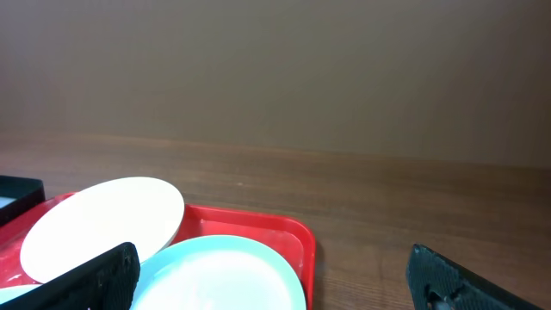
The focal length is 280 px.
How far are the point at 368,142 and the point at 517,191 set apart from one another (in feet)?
0.873

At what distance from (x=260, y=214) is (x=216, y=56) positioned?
1.179ft

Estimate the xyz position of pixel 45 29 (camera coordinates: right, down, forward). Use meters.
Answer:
(-0.516, -0.281, 0.626)

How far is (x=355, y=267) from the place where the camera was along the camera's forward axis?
0.327m

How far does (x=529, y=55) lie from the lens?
0.477m

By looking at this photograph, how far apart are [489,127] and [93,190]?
27.75 inches

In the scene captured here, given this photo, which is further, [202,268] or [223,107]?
[223,107]

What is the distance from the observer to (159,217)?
15.06 inches

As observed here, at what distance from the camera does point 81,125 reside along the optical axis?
2.376 ft

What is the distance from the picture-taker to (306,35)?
53.1 centimetres

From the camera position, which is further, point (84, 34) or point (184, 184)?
point (84, 34)

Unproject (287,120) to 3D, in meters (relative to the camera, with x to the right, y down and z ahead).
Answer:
(0.033, -0.074, 0.611)

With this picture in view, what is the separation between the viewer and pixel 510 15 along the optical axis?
0.458 m

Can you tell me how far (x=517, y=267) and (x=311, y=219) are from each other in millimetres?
251

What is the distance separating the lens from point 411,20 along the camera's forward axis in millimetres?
487

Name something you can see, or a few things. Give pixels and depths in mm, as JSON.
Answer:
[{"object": "red tray", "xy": [259, 223], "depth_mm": 387}, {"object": "wooden counter", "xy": [405, 207], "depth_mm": 437}, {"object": "white plate", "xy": [104, 225], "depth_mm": 386}, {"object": "pale aqua plate", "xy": [219, 275], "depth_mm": 311}]

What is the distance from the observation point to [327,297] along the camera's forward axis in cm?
29.1

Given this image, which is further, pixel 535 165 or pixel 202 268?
pixel 535 165
